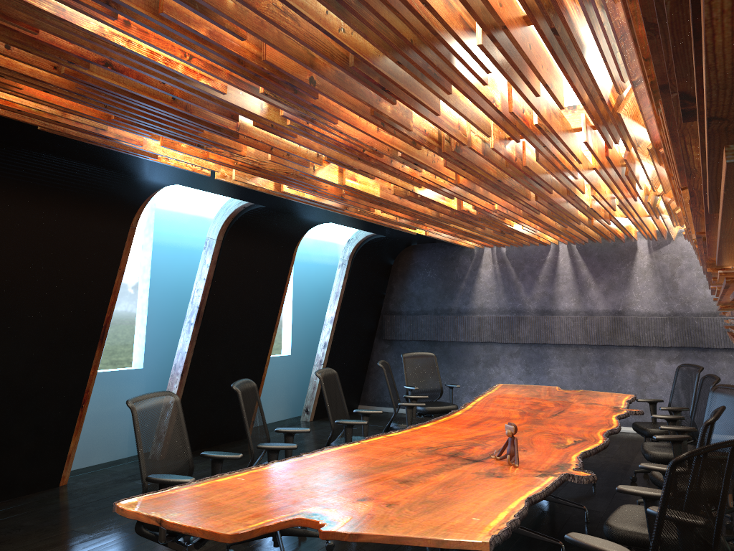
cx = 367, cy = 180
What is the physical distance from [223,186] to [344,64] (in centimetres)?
377

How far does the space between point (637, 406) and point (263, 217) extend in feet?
21.2

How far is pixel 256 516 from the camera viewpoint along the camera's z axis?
9.62ft

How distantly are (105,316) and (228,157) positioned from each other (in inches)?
114

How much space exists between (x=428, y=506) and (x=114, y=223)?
4.59 m

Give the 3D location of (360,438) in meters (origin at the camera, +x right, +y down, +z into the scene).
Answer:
(-0.07, 2.48, 6.07)

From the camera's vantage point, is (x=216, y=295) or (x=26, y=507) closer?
(x=26, y=507)

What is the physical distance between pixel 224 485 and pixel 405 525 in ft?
3.80

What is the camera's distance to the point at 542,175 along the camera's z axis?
549cm

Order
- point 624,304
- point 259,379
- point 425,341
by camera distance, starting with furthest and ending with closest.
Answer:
point 425,341 → point 624,304 → point 259,379

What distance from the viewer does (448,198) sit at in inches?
273

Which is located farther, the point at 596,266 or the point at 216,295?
the point at 596,266

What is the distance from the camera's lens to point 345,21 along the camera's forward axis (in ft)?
8.43

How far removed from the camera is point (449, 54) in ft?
9.86

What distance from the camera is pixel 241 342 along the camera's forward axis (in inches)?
337

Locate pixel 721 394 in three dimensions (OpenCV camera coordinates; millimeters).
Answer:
(2750, 1658, 4878)

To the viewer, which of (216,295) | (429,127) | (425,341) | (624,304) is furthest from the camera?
(425,341)

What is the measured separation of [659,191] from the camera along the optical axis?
7060 mm

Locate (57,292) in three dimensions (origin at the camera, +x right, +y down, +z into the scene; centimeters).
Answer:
(-297, 107, 604)

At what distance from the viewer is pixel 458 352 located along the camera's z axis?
11.2 meters

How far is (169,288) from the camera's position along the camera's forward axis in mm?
8653

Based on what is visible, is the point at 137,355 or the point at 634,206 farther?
the point at 137,355

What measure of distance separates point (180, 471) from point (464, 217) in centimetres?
461
